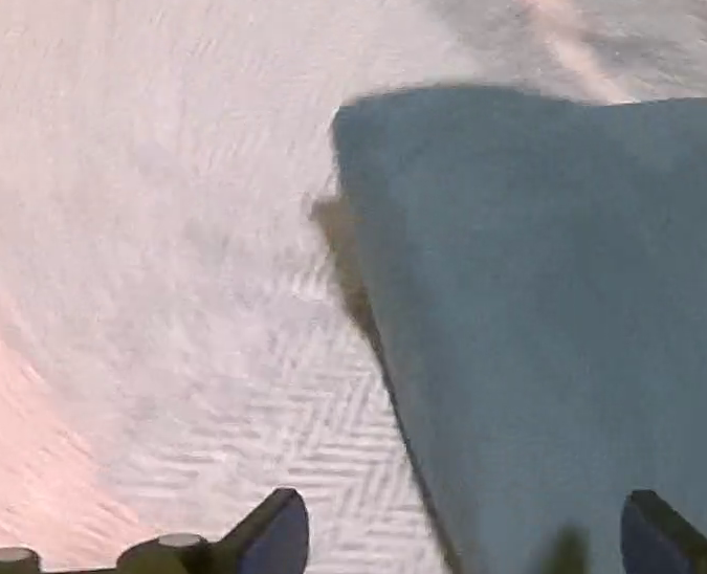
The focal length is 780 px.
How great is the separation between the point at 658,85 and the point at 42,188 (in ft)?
0.858

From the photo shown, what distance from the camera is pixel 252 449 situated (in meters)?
0.202

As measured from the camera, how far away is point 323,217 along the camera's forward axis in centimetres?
24.4

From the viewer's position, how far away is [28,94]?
0.236 meters

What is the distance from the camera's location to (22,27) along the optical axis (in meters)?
0.247

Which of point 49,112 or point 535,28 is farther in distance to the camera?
point 535,28

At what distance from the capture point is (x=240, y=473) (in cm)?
19.8

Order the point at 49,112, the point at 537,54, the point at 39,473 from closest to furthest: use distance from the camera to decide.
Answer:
the point at 39,473, the point at 49,112, the point at 537,54

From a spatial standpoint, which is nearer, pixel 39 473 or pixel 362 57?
pixel 39 473

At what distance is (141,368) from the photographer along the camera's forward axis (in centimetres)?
20.5

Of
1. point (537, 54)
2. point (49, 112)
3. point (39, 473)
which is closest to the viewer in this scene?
point (39, 473)

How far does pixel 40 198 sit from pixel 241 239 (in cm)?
6.4

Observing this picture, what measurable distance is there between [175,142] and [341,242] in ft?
0.208

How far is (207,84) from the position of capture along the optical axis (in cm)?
25.6

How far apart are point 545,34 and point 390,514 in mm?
217

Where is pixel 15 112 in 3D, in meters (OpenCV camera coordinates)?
(-0.112, -0.057, 0.232)

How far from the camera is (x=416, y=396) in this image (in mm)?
209

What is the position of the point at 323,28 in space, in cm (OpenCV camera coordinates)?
(-1.3, -9.7, 28.2)

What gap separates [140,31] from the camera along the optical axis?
25.9 cm

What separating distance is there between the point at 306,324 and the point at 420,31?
13.9cm

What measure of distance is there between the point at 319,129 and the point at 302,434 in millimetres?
107

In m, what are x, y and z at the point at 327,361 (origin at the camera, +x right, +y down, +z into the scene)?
(-0.007, 0.021, 0.218)
